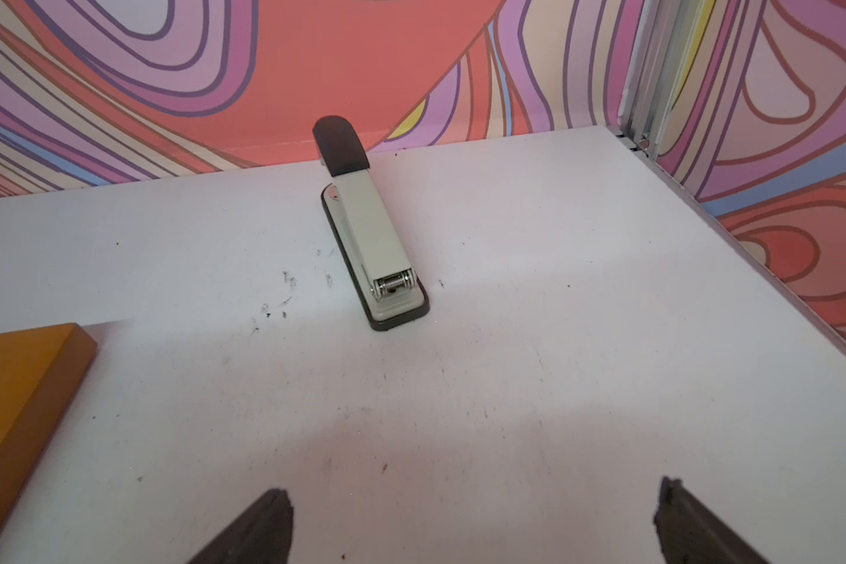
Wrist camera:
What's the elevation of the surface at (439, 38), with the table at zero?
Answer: It's 7.6 cm up.
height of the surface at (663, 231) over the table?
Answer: It's 0.0 cm up.
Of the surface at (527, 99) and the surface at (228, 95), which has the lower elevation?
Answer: It's the surface at (527, 99).
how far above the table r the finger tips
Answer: The drop is 7.4 cm.
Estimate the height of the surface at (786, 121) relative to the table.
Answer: It's 4.9 cm up.
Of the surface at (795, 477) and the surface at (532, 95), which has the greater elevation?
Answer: It's the surface at (532, 95).
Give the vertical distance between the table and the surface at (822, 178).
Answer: It's 3.0 cm up.
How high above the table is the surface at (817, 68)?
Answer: It's 8.4 cm up.
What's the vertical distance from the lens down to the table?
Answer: It's 17.6 cm up.
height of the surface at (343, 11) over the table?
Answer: It's 10.0 cm up.
